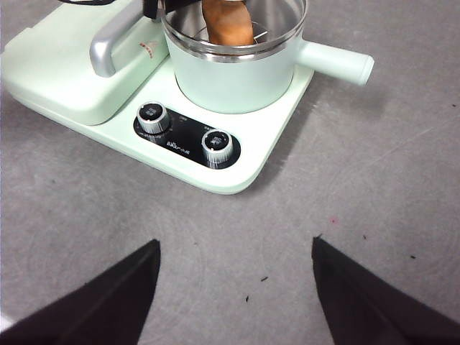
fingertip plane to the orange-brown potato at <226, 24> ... 27.4 cm
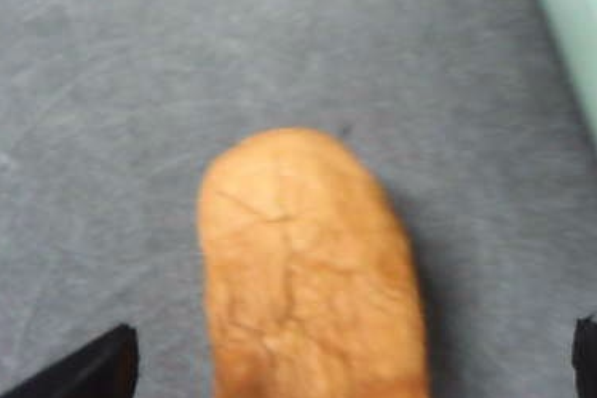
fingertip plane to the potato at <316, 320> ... 3.2 cm
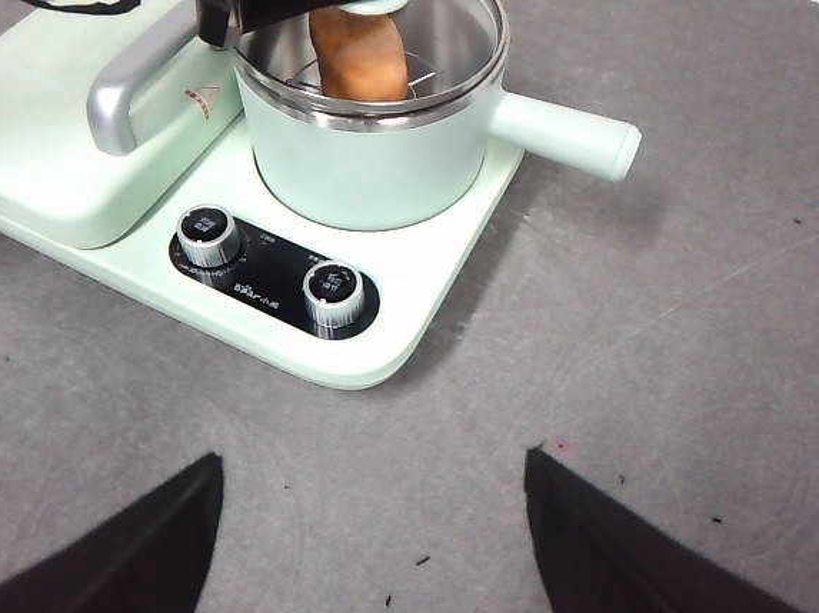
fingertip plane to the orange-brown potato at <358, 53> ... 27.5 cm
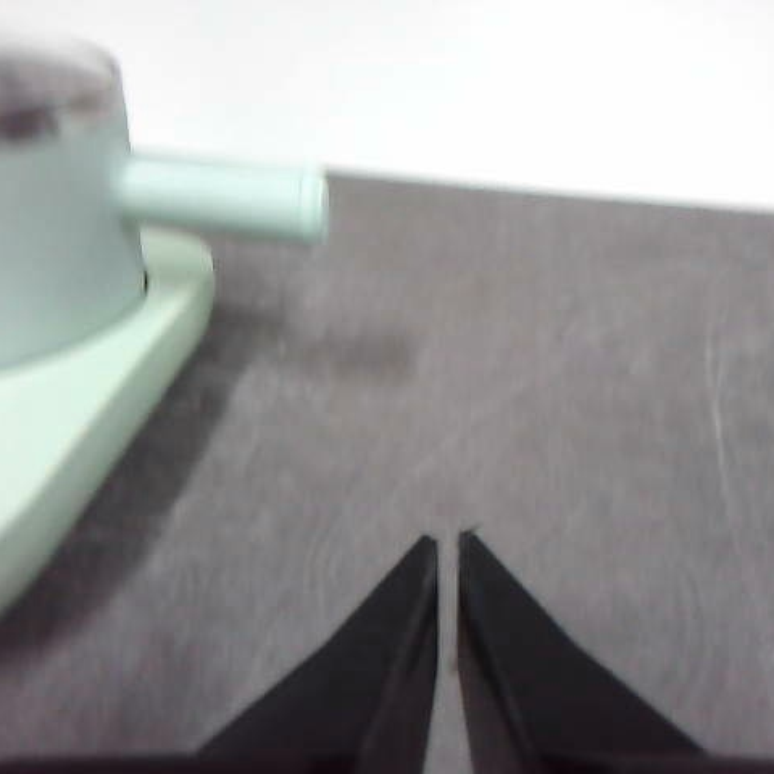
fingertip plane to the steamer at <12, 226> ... 15.1 cm
